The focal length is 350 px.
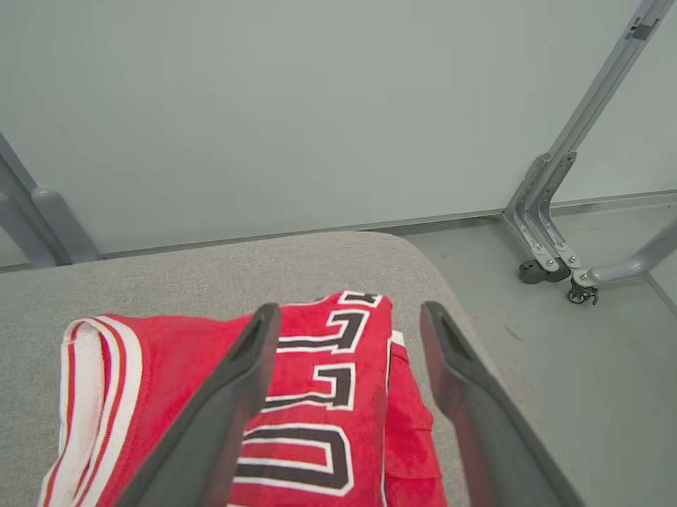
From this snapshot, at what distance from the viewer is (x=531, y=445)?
60 millimetres

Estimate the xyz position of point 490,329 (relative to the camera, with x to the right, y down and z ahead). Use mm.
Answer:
(316, 158, 711)

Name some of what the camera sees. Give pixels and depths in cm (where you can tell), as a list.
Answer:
- small caster [534,270]: 79.5 cm
- grey floor [598,367]: 67.8 cm
- garment [175,367]

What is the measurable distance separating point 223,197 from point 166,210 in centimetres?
10.1

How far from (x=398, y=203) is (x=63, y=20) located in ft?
1.934

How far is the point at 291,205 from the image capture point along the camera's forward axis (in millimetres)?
699

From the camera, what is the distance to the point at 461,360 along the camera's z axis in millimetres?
82

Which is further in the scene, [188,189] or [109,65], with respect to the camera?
[188,189]

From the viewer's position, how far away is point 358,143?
0.628 meters

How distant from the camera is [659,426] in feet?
1.994

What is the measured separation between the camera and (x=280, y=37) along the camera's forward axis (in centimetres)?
47.6

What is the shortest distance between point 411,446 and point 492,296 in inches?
25.36

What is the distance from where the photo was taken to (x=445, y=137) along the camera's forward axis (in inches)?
26.21

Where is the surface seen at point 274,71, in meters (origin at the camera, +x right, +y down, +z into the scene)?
(-0.088, -0.252, 0.506)

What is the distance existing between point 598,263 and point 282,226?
2.601ft

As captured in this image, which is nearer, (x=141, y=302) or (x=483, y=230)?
(x=141, y=302)

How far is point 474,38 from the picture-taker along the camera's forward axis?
1.765 feet

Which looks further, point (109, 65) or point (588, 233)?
point (588, 233)
